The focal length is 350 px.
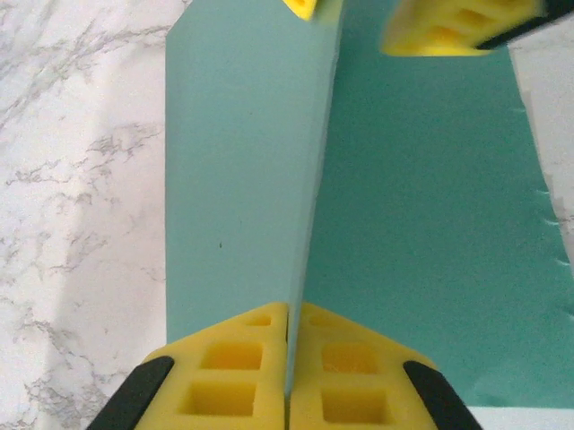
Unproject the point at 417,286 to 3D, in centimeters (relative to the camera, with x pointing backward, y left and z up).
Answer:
(-19.4, -7.3, -4.0)

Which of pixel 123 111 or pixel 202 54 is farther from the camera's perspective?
pixel 123 111

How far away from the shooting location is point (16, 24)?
469mm

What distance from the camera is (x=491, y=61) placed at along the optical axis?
20.3 centimetres

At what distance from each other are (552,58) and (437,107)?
0.205ft

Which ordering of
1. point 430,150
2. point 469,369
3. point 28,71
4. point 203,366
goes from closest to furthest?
point 203,366, point 469,369, point 430,150, point 28,71

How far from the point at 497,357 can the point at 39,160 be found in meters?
0.46

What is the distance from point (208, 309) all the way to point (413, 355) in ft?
0.65

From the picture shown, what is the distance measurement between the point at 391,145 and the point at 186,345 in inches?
7.13

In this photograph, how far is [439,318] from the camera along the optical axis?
0.19m

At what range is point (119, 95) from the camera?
349mm

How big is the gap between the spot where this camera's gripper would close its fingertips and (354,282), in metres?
0.12

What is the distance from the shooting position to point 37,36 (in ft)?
1.45

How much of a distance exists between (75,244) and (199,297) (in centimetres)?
16.5

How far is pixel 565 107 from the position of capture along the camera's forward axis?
18.4 cm

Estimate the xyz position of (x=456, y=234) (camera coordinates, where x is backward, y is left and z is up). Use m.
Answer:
(-0.193, -0.095, -0.012)

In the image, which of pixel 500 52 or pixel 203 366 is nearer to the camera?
pixel 203 366

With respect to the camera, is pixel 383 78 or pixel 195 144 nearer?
pixel 383 78

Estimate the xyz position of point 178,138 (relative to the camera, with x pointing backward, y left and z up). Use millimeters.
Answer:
(-294, 90, 63)

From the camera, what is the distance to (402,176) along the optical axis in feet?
0.69

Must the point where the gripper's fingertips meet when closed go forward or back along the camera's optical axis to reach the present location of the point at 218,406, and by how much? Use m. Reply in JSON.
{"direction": "back", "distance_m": 0.036}

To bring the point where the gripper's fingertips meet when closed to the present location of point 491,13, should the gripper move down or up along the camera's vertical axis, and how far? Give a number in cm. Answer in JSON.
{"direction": "up", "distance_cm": 8.4}

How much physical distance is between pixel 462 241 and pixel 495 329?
47mm

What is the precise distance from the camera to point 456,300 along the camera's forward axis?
0.19 metres

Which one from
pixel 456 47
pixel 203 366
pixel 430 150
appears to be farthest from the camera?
pixel 430 150

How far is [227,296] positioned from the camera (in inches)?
9.33

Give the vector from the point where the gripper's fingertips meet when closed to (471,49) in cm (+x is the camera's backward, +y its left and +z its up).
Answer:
(-1.7, -5.9, 8.3)
